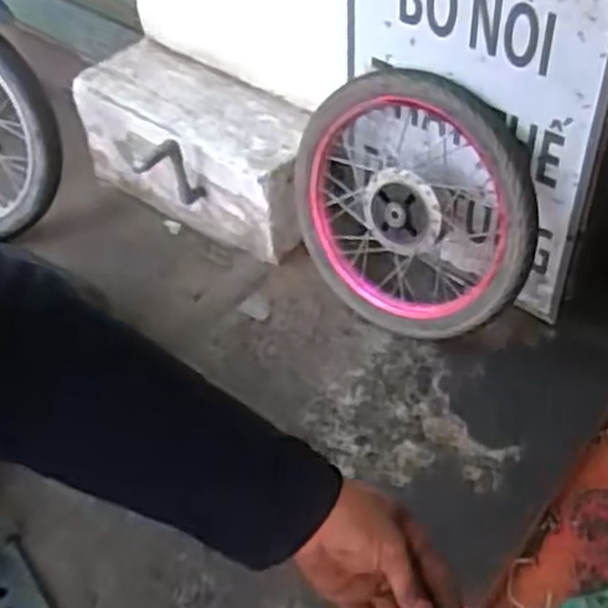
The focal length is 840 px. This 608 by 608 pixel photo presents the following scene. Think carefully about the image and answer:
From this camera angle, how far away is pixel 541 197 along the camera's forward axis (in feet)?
5.006

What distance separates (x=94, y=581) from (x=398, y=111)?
95.6 centimetres

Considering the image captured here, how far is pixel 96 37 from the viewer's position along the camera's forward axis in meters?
2.341

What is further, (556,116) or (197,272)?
(197,272)

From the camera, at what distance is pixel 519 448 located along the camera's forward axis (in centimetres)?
154.5

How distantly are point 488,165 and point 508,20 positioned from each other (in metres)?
0.276

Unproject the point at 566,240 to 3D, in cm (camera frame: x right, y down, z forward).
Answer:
(50.4, -12.3, 155.9)

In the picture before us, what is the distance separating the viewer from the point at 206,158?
1.799 metres

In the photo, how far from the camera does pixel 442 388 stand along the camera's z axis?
1705mm

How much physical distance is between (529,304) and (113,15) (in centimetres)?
133.0

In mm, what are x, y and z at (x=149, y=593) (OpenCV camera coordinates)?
(-235, 451, 1446)

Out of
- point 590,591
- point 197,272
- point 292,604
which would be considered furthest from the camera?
point 197,272

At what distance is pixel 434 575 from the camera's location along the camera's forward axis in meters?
0.606

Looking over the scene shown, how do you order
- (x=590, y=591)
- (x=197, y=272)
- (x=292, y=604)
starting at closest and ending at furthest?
(x=590, y=591)
(x=292, y=604)
(x=197, y=272)

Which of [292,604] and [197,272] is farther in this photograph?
[197,272]

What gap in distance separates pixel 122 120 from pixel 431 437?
98.2 centimetres

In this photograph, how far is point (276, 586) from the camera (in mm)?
1411

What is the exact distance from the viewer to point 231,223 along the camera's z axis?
1894mm

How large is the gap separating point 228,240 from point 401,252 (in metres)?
0.460

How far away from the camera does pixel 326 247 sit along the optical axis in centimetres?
179.3

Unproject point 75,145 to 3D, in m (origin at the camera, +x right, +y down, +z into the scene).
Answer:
(-0.547, -0.393, 2.103)

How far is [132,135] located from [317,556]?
4.960 feet
